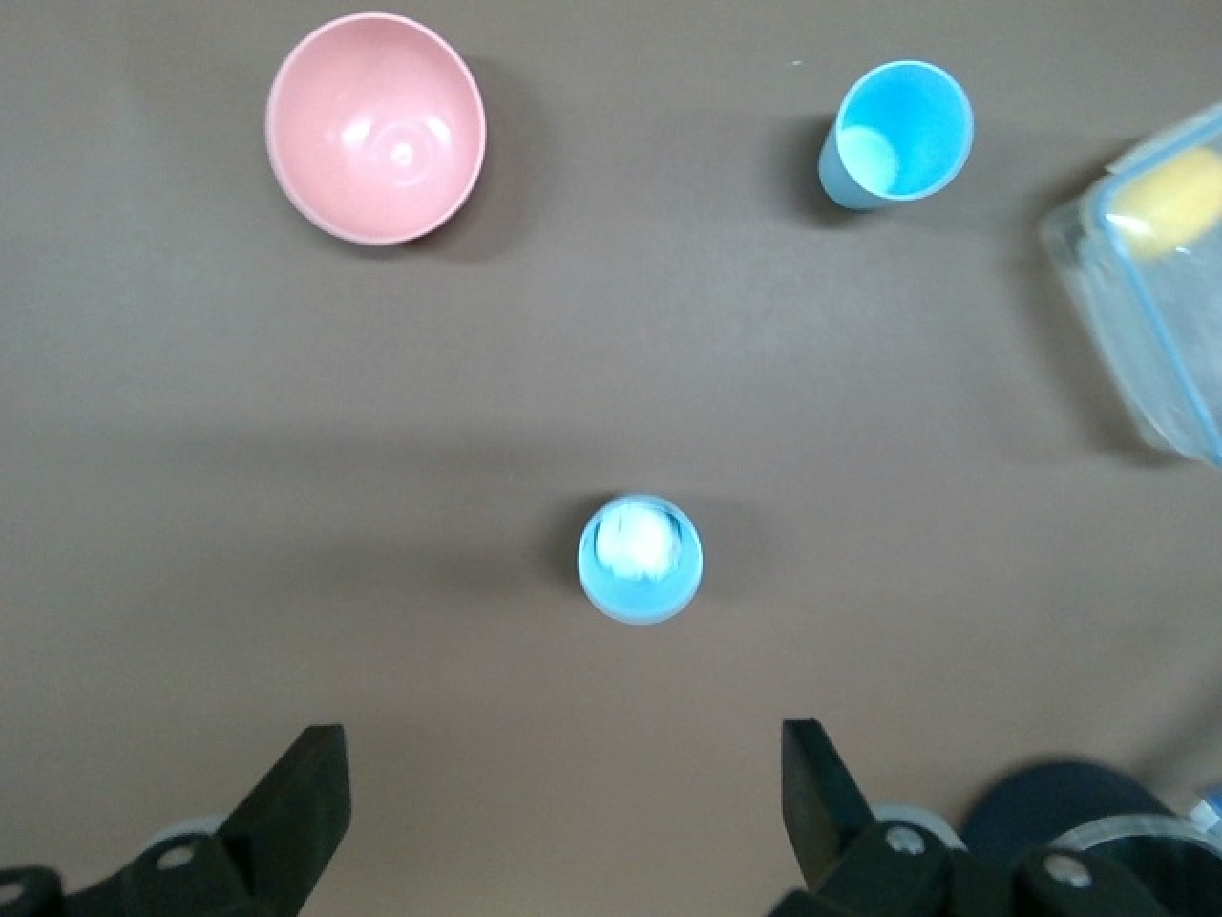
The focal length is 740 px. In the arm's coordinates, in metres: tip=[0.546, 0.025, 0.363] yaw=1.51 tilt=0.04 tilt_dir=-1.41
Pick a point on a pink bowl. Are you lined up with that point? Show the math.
Pink bowl: pixel (375, 128)
Going straight down, the gripper lands at: (614, 482)
Gap right in the picture ~ -0.154 m
Gap up in the picture ~ 0.238 m
Picture right, in the arm's axes = (cos(yaw), sin(yaw)) = (cos(1.51), sin(1.51)) = (0.061, 0.998)
Picture up, in the arm's axes = (-sin(yaw), cos(yaw)) = (-0.998, 0.061)
Move = gap right * picture right + gap up * picture up = -0.154 * (0.061, 0.998) + 0.238 * (-0.998, 0.061) = (-0.247, -0.139) m
New position = tip + move = (0.546, 0.025) + (-0.247, -0.139) = (0.299, -0.114) m
Distance to move = sqrt((-0.247)**2 + (-0.139)**2) = 0.283 m
Lined up (within 0.02 m)? 0.283 >= 0.02, so no
